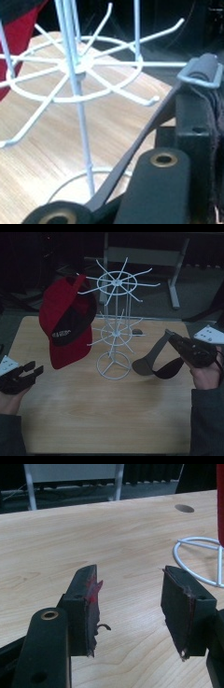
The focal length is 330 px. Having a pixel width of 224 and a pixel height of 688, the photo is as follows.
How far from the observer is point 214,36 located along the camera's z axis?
177.2cm

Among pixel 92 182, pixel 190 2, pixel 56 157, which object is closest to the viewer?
pixel 92 182

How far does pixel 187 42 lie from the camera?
1.74 metres

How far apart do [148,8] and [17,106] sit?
4.539 ft

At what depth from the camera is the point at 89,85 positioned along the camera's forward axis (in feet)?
1.98

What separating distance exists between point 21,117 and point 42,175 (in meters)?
0.13

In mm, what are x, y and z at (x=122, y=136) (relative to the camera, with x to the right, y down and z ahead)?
(18, 35, 494)

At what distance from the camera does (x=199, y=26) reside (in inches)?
64.14

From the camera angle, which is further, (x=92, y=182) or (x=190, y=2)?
(x=190, y=2)

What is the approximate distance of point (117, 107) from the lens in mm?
549

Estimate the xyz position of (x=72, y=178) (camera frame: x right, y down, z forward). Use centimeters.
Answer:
(-4.6, 8.2, 43.0)

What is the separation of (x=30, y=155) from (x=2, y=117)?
3.93 inches

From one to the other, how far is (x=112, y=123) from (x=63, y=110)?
0.08 m

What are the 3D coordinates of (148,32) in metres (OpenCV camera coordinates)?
(0.210, -0.461, 1.863)

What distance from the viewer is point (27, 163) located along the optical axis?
46.0 cm

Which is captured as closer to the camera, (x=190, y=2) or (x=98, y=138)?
(x=98, y=138)

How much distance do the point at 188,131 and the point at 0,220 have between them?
361 mm

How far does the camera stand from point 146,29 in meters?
1.86

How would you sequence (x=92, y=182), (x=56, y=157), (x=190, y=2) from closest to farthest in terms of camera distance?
(x=92, y=182), (x=56, y=157), (x=190, y=2)

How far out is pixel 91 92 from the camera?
1.916 feet

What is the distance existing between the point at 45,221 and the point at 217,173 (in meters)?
0.04

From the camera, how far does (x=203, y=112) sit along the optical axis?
9.0 cm
